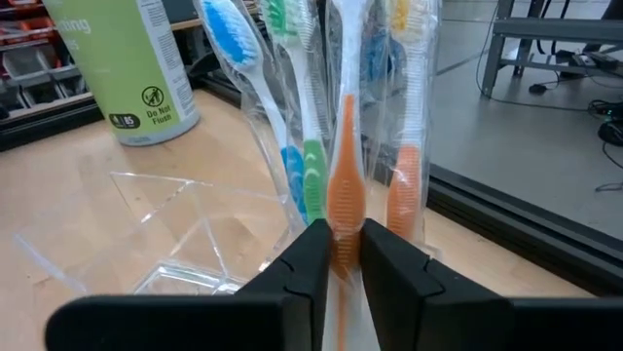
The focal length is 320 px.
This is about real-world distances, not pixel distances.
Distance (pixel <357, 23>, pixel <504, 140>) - 2.11 m
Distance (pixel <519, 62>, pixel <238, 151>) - 2.66 m
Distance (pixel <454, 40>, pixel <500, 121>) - 2.07 m
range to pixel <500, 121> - 2.06 m
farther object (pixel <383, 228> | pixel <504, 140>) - Pixel <504, 140>
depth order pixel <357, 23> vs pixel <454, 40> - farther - Pixel <454, 40>
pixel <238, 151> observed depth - 0.34 m
